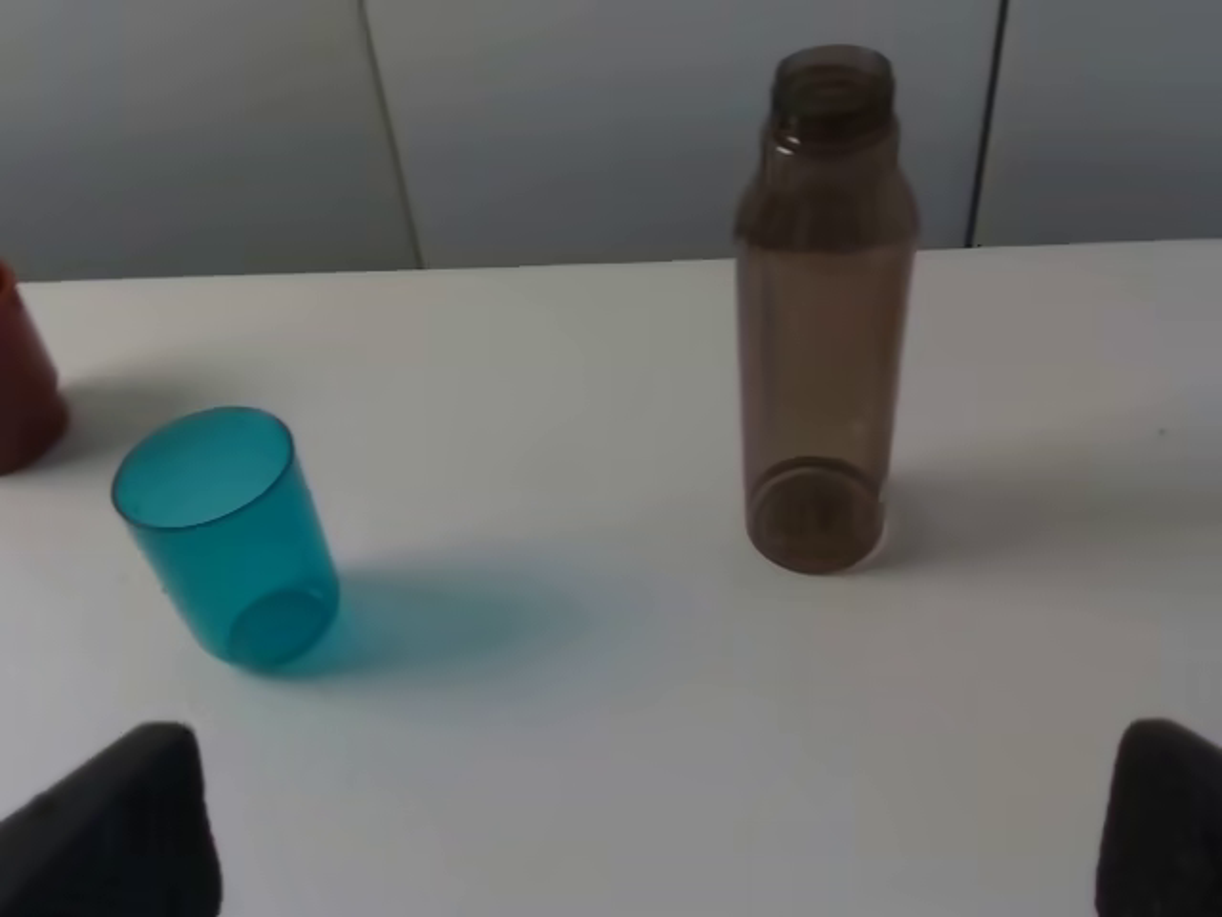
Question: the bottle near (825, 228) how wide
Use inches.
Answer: 2.4

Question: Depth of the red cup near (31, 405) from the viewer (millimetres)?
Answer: 603

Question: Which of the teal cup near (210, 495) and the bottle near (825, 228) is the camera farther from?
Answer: teal cup

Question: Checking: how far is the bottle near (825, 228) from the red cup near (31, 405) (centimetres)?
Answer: 42.8

